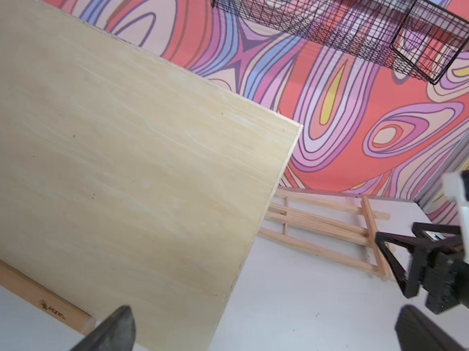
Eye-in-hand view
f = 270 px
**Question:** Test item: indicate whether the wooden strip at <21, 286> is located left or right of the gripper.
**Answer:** left

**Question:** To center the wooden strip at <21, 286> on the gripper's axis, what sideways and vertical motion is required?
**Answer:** 30 cm left, 18 cm down

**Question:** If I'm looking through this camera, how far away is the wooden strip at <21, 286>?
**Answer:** 33 cm

